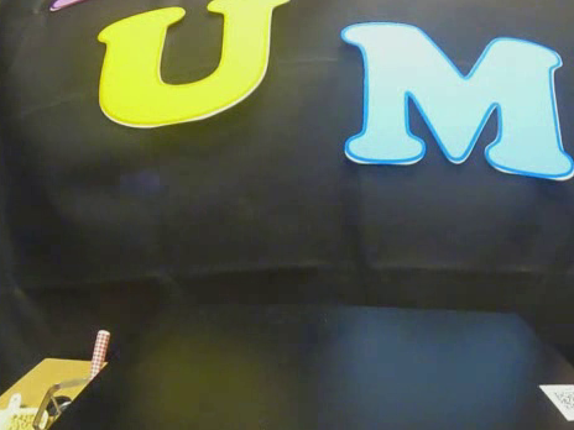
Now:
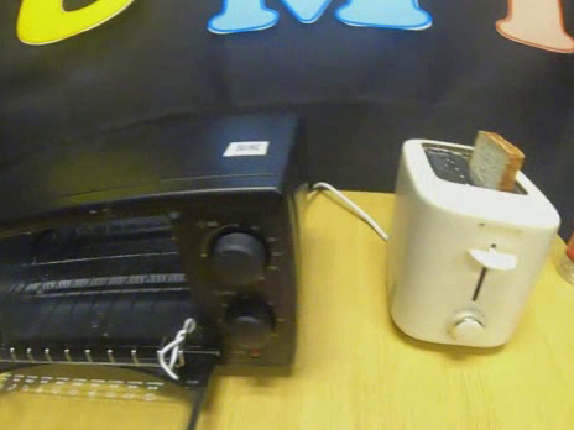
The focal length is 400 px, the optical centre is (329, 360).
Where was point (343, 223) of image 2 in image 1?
hidden
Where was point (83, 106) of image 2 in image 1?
[171, 233]
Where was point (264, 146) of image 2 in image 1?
out of view
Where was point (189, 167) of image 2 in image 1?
out of view
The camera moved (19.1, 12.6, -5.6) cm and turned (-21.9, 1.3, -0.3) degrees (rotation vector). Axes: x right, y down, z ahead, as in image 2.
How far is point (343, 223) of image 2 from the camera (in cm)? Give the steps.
Match in image 1: hidden, so can't triangulate
Depth: about 54.5 cm
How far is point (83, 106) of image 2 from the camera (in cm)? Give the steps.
Match in image 1: (171, 233)
Lens distortion: too large to triangulate
Depth: about 42.7 cm
